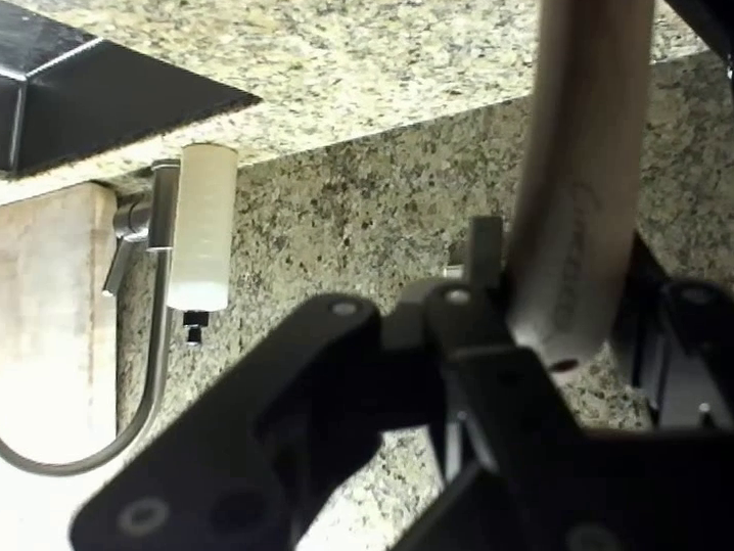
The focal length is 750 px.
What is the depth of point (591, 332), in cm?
14.3
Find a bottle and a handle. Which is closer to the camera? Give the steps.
Bottle: at (203, 227), depth ≈ 82.0 cm
Handle: at (604, 58), depth ≈ 13.2 cm
Compare the depths: 13.2 < 82.0
Closer: handle
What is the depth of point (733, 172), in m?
0.55
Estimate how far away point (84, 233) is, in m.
0.99
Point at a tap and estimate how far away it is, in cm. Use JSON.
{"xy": [165, 208], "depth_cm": 86.1}
